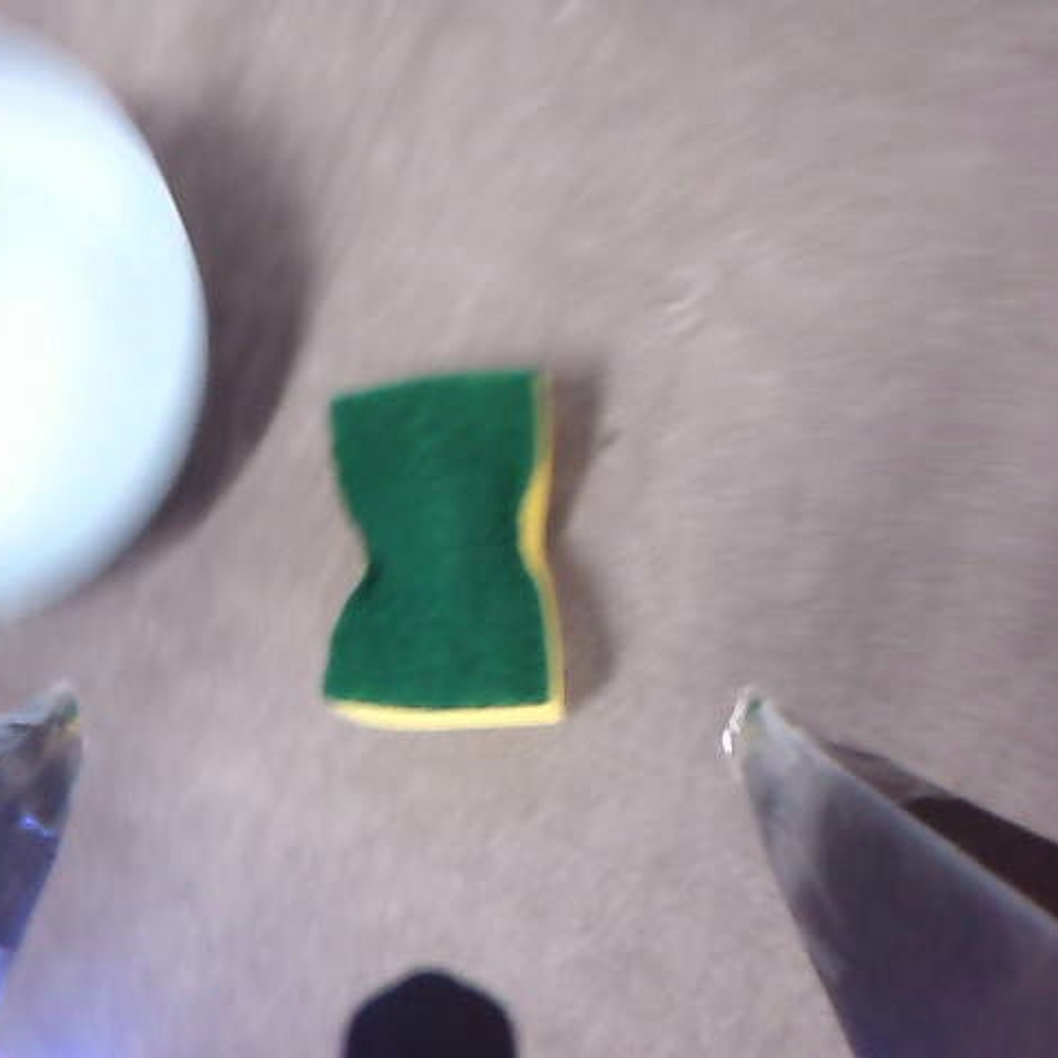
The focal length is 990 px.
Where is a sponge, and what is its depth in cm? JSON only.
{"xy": [446, 549], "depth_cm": 28.1}
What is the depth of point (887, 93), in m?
0.308
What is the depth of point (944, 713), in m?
0.258
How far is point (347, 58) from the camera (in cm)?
38.9
